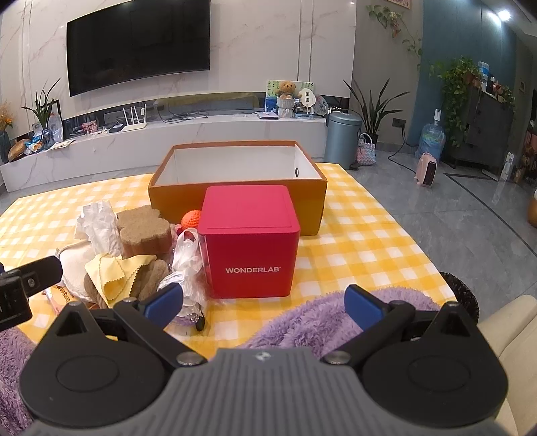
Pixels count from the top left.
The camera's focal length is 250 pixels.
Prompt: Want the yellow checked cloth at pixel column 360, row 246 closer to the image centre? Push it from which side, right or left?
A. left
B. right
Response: B

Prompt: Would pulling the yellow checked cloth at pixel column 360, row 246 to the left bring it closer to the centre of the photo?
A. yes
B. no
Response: A

